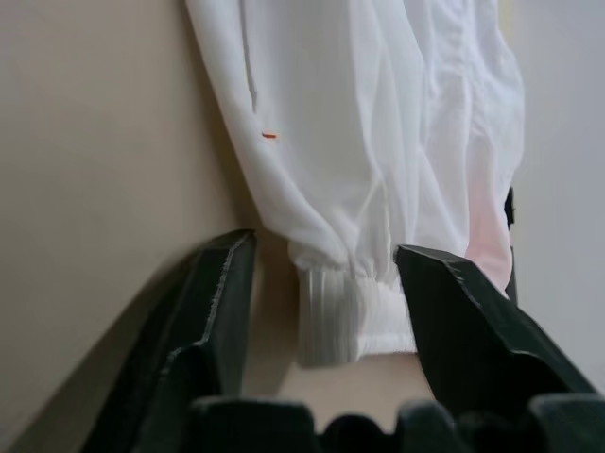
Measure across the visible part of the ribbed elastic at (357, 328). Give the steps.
Real size ≈ 2.4 cm
Edges: (357, 276), (357, 359)
Apparent size = 359 − 276 = 83 px
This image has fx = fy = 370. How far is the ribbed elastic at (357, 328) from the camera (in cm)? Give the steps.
Depth = focal length × real size ÷ apparent size = 370 × 2.4 ÷ 83 = 10.7 cm
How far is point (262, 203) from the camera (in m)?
0.09
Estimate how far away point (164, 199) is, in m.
0.08
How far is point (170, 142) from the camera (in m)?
0.08
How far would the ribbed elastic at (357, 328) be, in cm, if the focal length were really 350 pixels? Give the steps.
Depth = focal length × real size ÷ apparent size = 350 × 2.4 ÷ 83 = 10.1 cm
